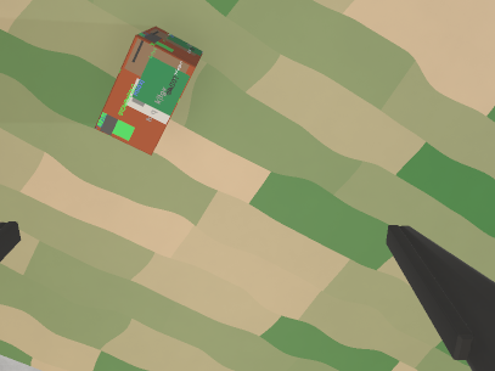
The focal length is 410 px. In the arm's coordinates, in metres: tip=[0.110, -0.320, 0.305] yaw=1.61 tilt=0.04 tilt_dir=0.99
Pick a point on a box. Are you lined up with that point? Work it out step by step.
Box: pixel (148, 89)
Where the gripper would land: (223, 59)
Error right in the image ≈ -0.049 m
Error up in the image ≈ -0.008 m
Image right, in the arm's axes = (cos(yaw), sin(yaw)) = (cos(1.61), sin(1.61)) = (-0.039, 0.999)
Image up, in the arm's axes = (-sin(yaw), cos(yaw)) = (-0.999, -0.039)
Move = error right × image right + error up × image up = -0.049 × (-0.039, 0.999) + (-0.008) × (-0.999, -0.039) = (0.010, -0.049) m
New position = tip + move = (0.110, -0.320) + (0.010, -0.049) = (0.120, -0.369) m
Distance to move = √(0.010² + (-0.049)²) = 0.050 m
Lined up (within 0.02 m)? 0.050 ≥ 0.02, so no
